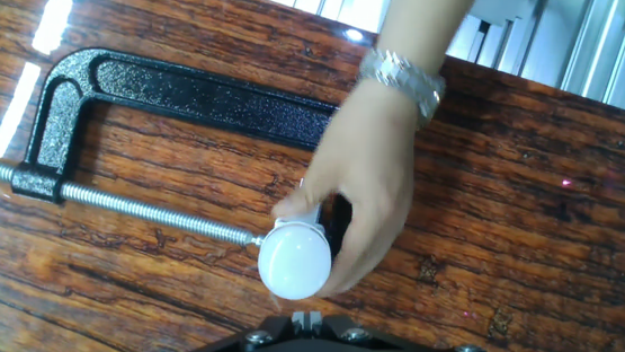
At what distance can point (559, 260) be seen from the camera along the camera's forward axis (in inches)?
17.45

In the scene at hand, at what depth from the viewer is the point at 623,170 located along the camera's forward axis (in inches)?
17.55

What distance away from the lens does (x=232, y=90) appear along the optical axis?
1.411 feet

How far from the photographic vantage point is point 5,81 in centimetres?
43.8

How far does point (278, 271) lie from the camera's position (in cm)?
32.9

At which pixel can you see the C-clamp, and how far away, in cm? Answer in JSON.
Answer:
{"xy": [179, 90], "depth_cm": 42.8}

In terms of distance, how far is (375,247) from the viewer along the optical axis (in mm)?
345

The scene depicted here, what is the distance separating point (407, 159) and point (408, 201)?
0.095ft

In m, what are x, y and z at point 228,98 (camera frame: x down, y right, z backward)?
(-0.065, -0.071, -0.430)

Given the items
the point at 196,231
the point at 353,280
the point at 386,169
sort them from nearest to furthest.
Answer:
the point at 386,169, the point at 353,280, the point at 196,231

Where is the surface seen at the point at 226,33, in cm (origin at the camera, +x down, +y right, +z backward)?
(-12.3, -7.4, -44.2)

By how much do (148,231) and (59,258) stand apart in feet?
0.256

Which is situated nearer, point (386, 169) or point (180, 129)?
point (386, 169)

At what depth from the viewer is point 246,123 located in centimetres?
43.1

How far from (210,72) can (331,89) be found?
0.104m

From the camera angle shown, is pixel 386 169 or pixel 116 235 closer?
pixel 386 169

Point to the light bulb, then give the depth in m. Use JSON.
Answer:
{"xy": [295, 260], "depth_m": 0.332}

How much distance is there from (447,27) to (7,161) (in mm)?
372

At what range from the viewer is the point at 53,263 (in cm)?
43.6
